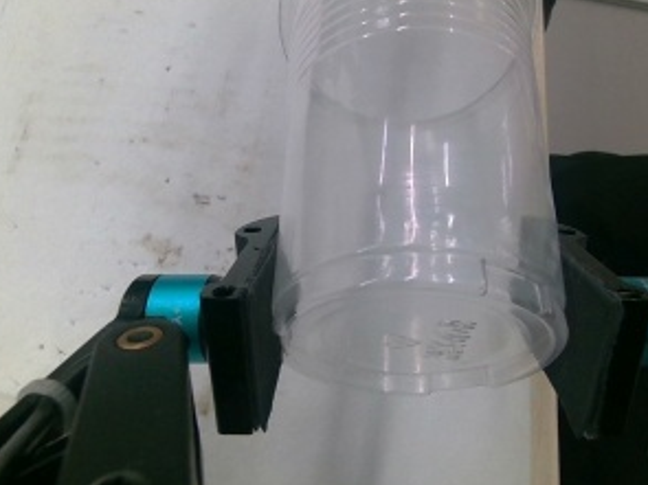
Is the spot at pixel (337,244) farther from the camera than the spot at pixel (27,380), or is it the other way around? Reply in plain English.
Of the spot at pixel (337,244) and the spot at pixel (27,380), the more remote from the camera is the spot at pixel (27,380).
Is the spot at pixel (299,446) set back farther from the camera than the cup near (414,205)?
Yes.
